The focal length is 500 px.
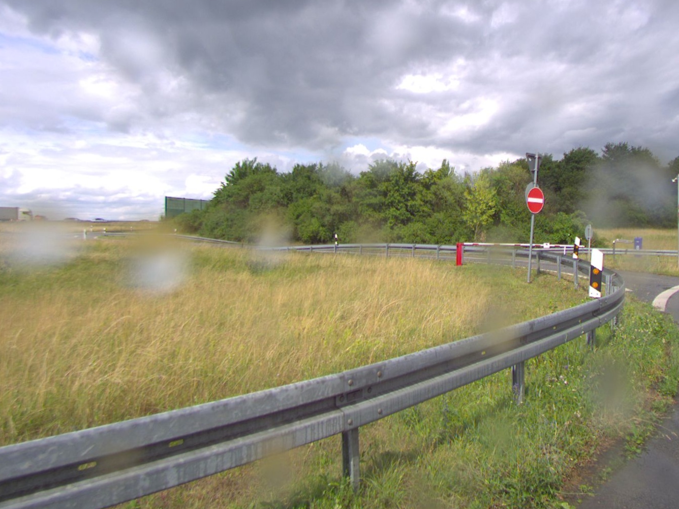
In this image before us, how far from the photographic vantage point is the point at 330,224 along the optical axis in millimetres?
53092

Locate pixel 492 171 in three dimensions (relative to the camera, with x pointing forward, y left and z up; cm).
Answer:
(5020, -1568, 815)

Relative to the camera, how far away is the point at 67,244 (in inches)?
1233

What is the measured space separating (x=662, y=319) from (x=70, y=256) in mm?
25941

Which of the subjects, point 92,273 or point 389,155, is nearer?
point 92,273

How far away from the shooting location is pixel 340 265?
22.8 m

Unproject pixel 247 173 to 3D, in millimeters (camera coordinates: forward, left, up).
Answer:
(72470, 12731, 10948)

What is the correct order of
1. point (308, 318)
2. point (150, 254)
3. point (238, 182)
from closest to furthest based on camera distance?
point (308, 318) < point (150, 254) < point (238, 182)

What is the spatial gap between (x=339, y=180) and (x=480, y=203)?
18090 mm

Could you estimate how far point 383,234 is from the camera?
46.7 metres

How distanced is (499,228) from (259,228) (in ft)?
86.3

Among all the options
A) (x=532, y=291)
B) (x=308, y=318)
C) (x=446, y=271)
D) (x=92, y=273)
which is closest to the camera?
(x=308, y=318)

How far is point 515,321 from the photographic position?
907cm

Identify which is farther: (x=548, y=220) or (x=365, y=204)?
(x=365, y=204)

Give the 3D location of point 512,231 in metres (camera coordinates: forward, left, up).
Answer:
(43.41, -15.33, 1.95)

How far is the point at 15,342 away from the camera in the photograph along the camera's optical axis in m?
8.28

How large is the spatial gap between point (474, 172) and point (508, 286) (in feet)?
97.1

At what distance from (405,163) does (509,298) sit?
38299mm

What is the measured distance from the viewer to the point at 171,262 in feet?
88.7

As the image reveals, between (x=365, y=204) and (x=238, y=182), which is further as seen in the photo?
(x=238, y=182)

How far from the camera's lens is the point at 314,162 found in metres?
64.6

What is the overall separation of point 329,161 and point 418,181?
19027mm

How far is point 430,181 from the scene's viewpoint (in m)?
49.9
